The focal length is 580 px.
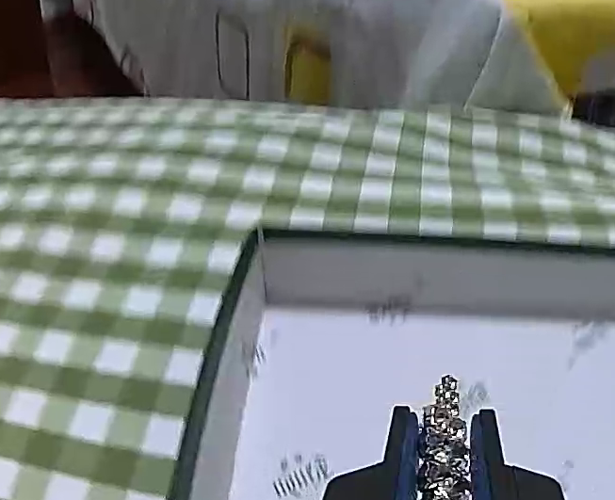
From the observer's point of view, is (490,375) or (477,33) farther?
(477,33)

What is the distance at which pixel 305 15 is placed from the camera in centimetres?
52.3

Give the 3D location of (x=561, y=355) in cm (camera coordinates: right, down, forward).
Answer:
(9.0, 3.8, 19.1)

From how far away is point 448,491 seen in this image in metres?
0.112

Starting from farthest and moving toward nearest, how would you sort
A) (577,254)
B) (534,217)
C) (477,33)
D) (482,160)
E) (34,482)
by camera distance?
(477,33) → (482,160) → (534,217) → (577,254) → (34,482)

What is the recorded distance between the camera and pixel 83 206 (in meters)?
0.274

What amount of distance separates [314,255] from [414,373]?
2.11 inches

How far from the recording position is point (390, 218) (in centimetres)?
25.9

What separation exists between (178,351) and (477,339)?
0.356ft

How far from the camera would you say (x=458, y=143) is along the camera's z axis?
12.83 inches

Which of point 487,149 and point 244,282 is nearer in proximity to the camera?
point 244,282

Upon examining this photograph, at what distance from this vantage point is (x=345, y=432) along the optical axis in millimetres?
174

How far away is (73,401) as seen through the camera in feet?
0.621

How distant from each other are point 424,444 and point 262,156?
8.23 inches

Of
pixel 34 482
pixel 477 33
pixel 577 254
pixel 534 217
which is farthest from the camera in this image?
pixel 477 33

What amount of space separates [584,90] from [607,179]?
0.121m

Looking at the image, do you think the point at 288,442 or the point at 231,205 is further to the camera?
the point at 231,205

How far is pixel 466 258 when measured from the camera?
0.649ft

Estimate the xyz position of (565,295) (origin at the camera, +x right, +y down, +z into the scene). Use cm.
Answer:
(9.5, 1.6, 20.0)

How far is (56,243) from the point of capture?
0.837 ft

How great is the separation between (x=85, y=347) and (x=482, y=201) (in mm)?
187

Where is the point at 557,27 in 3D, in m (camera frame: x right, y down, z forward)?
(0.163, -0.157, 0.352)

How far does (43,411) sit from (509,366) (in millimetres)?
167
